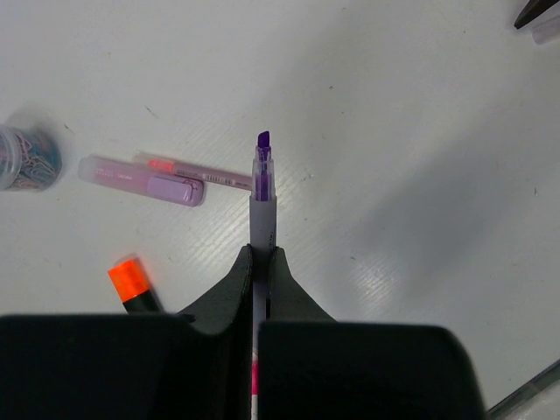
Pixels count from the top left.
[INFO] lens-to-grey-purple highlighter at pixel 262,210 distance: 131 mm
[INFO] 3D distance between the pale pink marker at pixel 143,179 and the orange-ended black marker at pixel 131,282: 92 mm
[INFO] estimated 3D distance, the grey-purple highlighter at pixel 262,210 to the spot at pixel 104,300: 265 mm
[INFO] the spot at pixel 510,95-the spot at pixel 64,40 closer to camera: The spot at pixel 510,95
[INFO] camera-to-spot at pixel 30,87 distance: 327 mm
